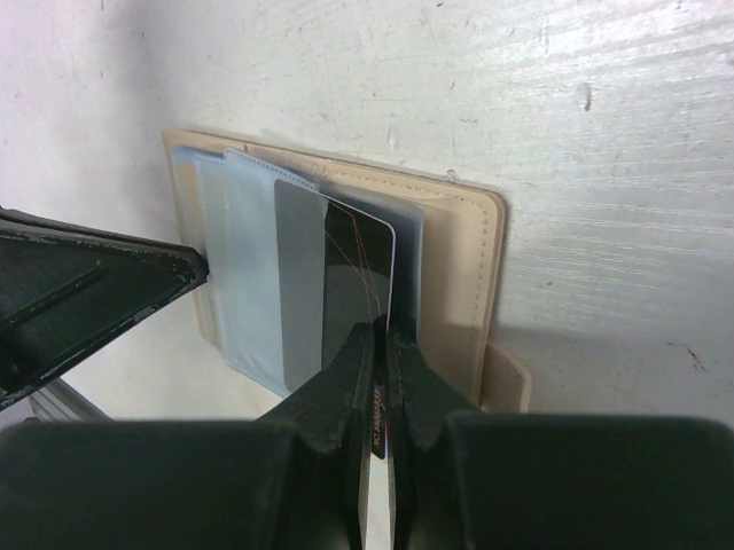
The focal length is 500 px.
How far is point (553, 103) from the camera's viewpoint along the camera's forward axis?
10.5 cm

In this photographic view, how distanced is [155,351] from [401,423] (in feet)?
0.911

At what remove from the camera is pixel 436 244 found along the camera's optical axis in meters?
0.137

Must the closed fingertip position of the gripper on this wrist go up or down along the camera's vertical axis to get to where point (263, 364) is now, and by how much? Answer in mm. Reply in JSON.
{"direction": "down", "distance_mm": 20}

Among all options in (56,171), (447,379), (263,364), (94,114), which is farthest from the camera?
(56,171)

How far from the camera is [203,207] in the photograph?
8.40 inches

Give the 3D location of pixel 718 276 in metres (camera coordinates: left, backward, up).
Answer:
(-0.068, -0.092, 0.000)

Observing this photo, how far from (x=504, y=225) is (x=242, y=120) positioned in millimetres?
110

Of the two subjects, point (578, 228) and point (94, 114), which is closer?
point (578, 228)

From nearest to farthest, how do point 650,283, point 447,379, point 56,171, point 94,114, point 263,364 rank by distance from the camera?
point 650,283 → point 447,379 → point 263,364 → point 94,114 → point 56,171

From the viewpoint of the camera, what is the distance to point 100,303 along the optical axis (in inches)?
7.64

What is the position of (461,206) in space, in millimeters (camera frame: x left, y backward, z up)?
(-25, -128, 18)

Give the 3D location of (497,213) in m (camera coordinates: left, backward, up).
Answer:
(-0.032, -0.121, 0.015)

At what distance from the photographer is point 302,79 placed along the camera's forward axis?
0.513ft

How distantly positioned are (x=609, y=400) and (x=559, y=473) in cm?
9.8

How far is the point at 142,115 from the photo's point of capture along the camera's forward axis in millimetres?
237

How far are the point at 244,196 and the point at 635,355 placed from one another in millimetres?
141

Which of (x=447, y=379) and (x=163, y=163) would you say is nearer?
(x=447, y=379)

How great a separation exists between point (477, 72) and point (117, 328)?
0.530 feet

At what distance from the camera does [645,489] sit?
1.18 inches

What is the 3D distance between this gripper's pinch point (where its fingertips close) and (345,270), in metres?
0.024

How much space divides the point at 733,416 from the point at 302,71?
0.475 feet

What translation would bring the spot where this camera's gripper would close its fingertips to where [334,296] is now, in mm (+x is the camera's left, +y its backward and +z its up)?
(15, -17, 11)

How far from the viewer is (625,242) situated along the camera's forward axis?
0.103 metres

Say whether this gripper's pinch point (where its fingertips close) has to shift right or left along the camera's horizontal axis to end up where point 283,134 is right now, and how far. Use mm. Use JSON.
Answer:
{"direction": "left", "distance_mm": 32}

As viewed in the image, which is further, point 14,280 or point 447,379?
point 14,280

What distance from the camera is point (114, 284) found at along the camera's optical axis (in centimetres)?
19.6
